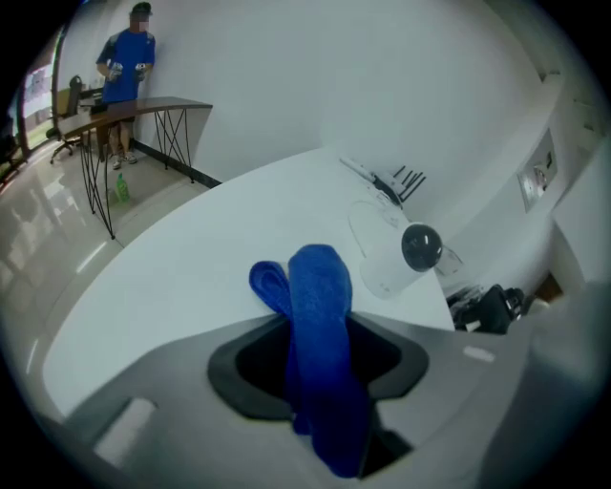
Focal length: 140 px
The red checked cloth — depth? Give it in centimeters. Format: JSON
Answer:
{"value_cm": null}
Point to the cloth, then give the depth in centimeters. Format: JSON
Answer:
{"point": [319, 306], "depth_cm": 9.5}
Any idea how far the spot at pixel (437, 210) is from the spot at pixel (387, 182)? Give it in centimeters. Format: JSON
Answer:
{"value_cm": 64.2}
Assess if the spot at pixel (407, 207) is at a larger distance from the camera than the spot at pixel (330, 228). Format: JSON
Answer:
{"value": true}
